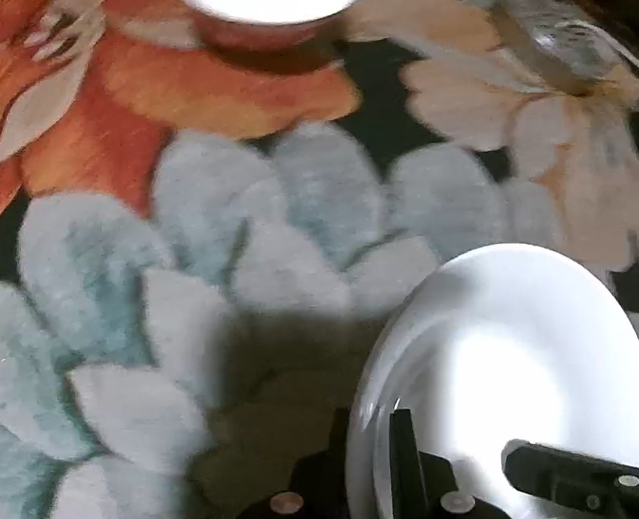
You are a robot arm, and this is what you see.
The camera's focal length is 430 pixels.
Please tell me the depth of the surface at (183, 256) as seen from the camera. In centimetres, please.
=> It's about 19 cm away.
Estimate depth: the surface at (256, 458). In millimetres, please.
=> Roughly 164 mm from the viewpoint.
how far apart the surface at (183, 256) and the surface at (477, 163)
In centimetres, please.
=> That's roughly 19 cm.
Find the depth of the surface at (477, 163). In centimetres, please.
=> 26 cm.
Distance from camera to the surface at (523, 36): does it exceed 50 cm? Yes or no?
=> no
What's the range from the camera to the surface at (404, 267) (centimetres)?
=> I'd estimate 22 cm.
